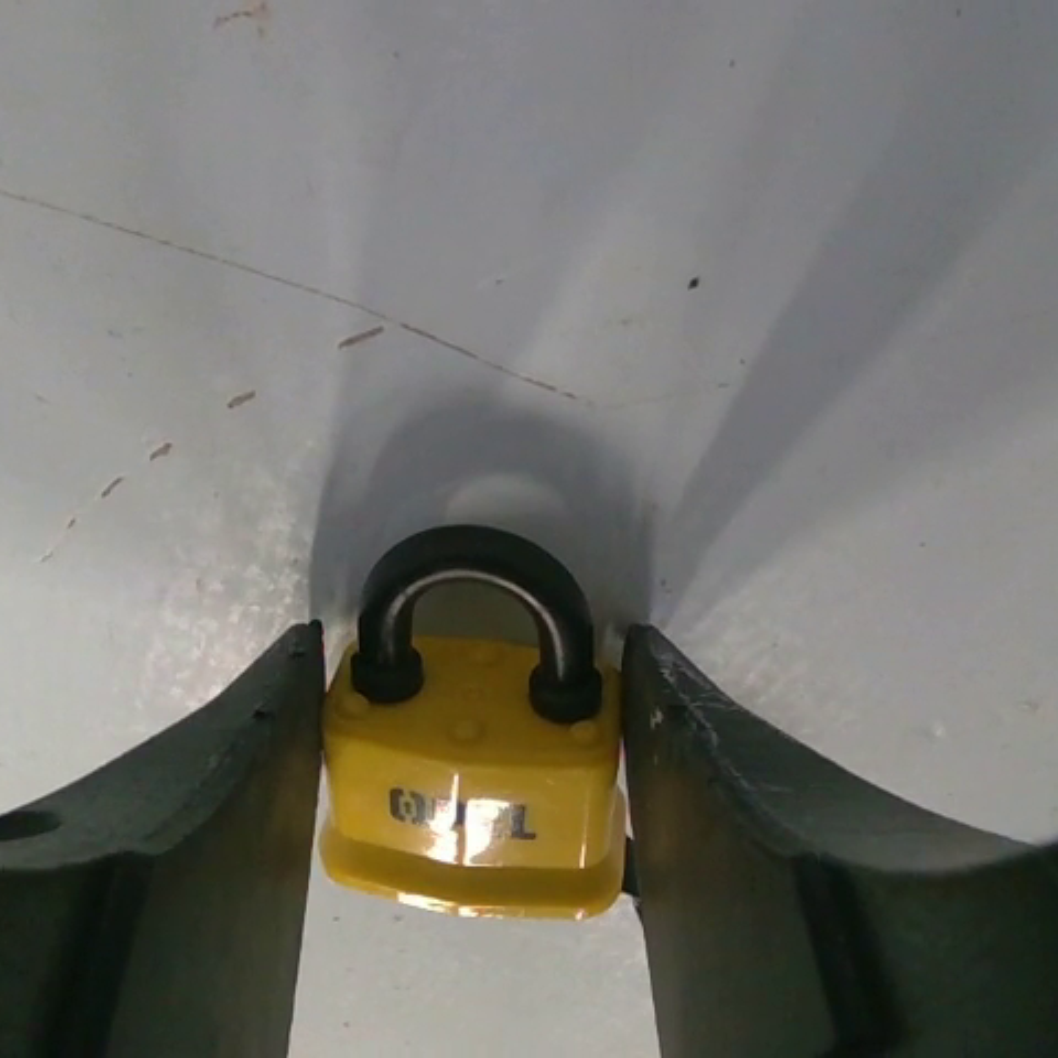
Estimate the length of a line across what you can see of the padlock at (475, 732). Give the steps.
Real size ≈ 5.7 cm
Edge pixels: (470, 916), (482, 528)
Apparent size = √((482 − 470)² + (916 − 528)²) = 388 px
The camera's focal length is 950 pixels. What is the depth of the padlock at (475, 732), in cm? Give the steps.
Depth = focal length × real size ÷ apparent size = 950 × 5.7 ÷ 388 = 14.0 cm
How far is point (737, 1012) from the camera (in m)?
0.078
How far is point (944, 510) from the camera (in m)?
0.131
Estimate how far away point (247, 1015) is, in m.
0.088
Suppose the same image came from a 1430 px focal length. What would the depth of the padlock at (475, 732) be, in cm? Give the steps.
Depth = focal length × real size ÷ apparent size = 1430 × 5.7 ÷ 388 = 21.0 cm
